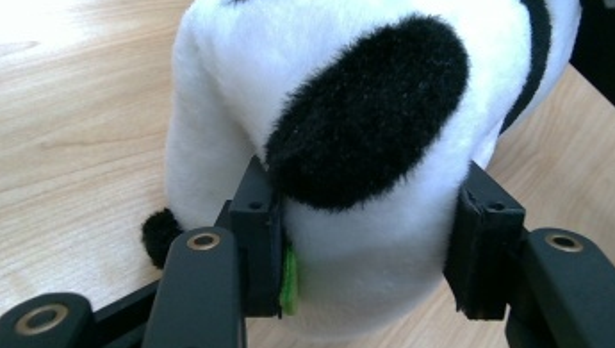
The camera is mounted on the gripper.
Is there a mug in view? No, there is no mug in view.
How far from the camera would you say the surface at column 259, row 202 is (centimeters)? about 8.1 centimeters
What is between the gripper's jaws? A black and white plush toy
How far is the wooden table seen at column 49, row 120 from me, looking through this camera (centimeters)? about 18.0 centimeters
is the white plush dog seen at column 360, row 138 more distant from the lens than the surface at column 8, row 77
True or false? false
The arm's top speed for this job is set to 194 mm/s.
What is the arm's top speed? The arm's top speed is 194 mm/s.
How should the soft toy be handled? Grip it firmly enough that it doesn't slip, but gently, since its soft body squashes easily.
